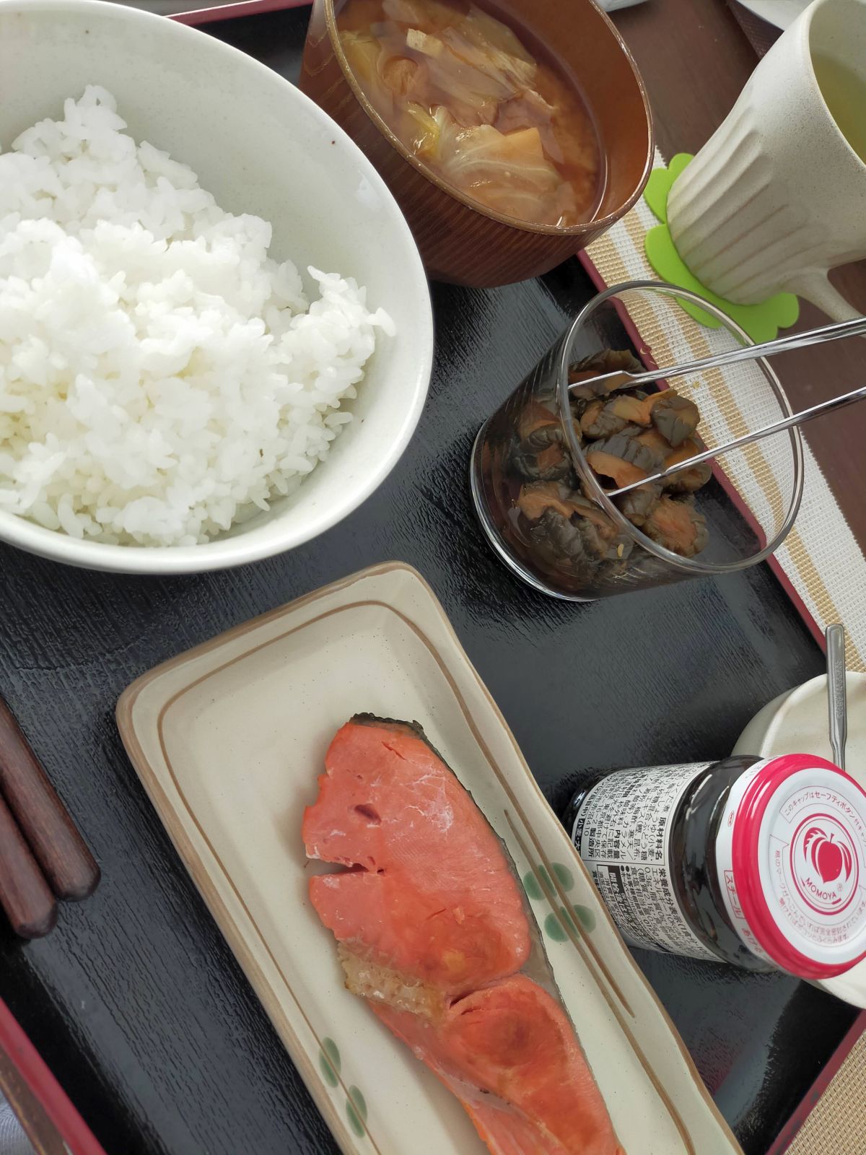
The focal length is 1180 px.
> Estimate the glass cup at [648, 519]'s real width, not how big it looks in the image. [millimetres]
84 mm, roughly.
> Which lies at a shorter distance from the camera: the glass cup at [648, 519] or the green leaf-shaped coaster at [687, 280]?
The glass cup is nearer the lens.
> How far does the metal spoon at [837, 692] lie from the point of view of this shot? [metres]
Depth: 0.381 m.
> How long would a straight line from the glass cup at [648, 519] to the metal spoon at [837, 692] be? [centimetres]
Around 9.7 cm, point to point.
